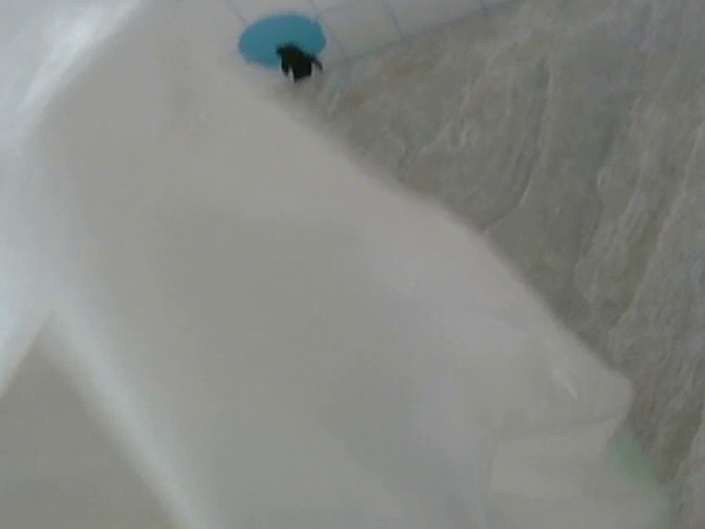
> Distance from camera to pixel <603, 15>: does it exceed 40 inches?
No
> Along the viewing direction, how far away is pixel <429, 23>?
Around 22.1 inches
> From the camera's point of view, which is nearer: pixel <259, 28> or pixel <438, 166>?
Pixel <438, 166>
> Where along the depth axis is pixel <624, 244>, counting from the camera?
Around 14.3 inches
> Estimate, in the real 3D scene, the distance from pixel <573, 43> to pixel <435, 108>.
Around 4.4 inches
